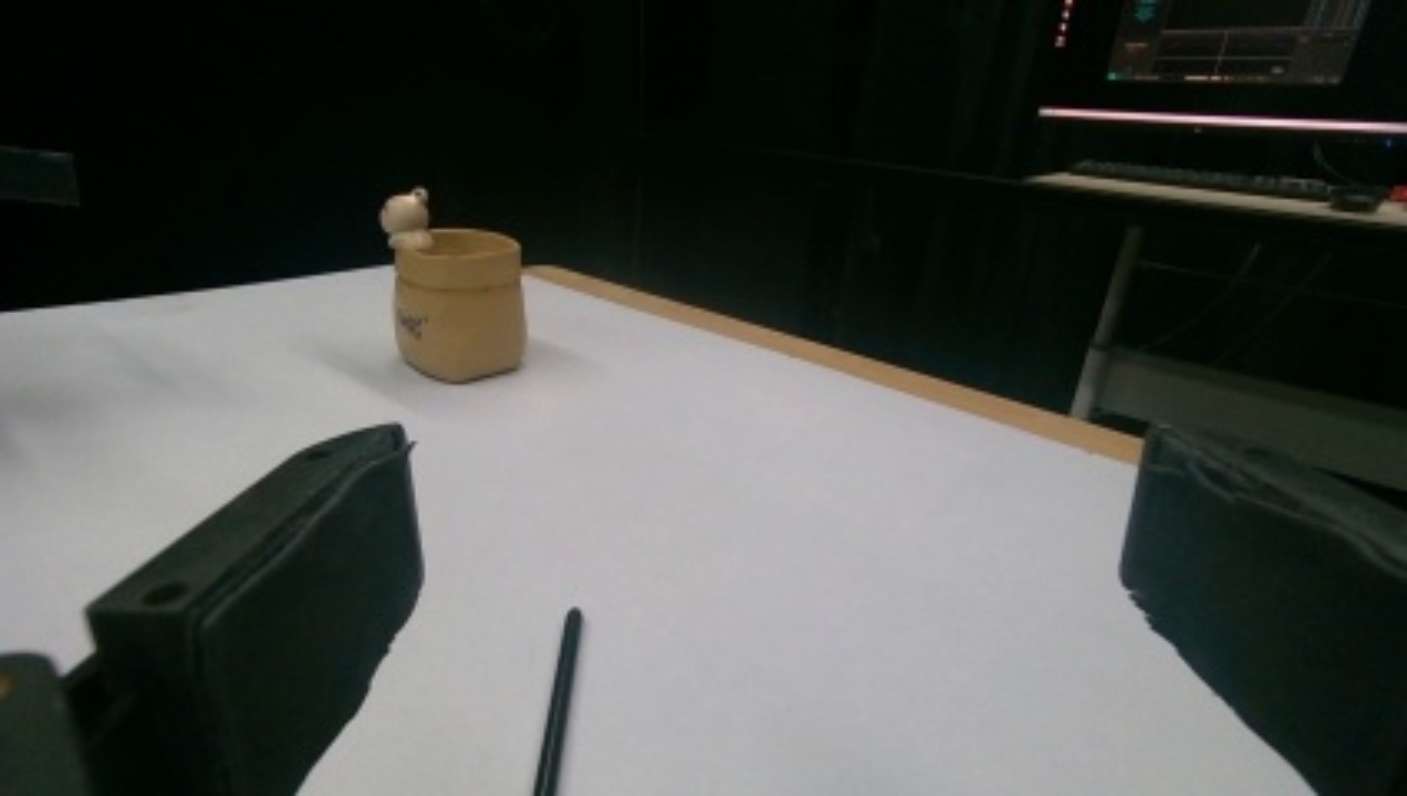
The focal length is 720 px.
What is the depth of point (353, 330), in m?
0.501
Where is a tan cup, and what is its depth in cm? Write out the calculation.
Pixel: (462, 320)
Endpoints: (396, 305), (522, 305)
Size in pixels = 522 - 396 = 126 px
Real size: about 7.2 cm
Depth = focal length * real size / size in pixels = 720 * 7.2 / 126 = 41.1 cm
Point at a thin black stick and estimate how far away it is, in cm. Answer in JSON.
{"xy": [549, 761], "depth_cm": 19.1}
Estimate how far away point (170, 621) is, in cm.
5.3
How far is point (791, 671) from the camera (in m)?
0.231
